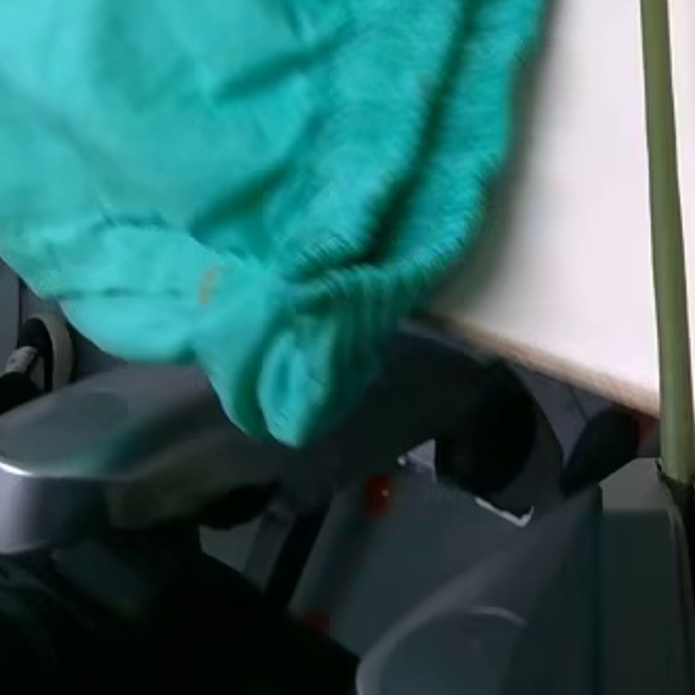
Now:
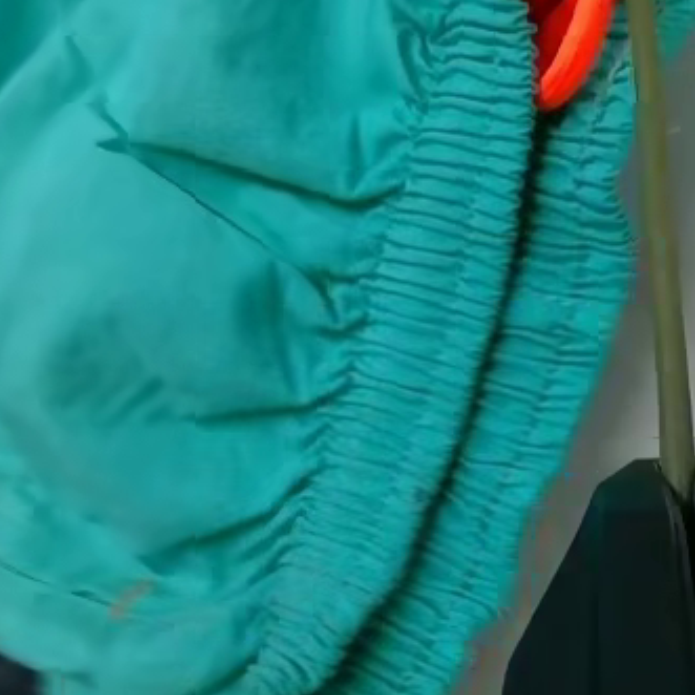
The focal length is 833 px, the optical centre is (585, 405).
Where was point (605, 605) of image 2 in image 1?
on the gripper
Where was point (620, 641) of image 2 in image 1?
on the gripper
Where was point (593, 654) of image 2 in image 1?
on the gripper
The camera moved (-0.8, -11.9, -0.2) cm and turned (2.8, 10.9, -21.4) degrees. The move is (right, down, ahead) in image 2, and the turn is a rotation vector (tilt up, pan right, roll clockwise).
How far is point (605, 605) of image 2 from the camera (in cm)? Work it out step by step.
Match in image 1: it moves with the camera, so can't triangulate
Estimated depth ≈ 6.8 cm
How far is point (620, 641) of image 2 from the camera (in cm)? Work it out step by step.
Match in image 1: it moves with the camera, so can't triangulate
Estimated depth ≈ 6.5 cm
